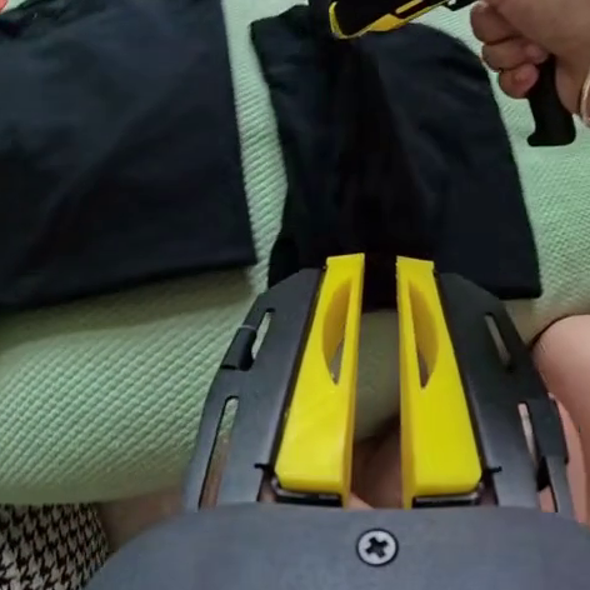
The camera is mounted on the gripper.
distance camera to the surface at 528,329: 34 centimetres.
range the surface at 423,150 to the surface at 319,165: 13 centimetres.
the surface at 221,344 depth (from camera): 31 centimetres.
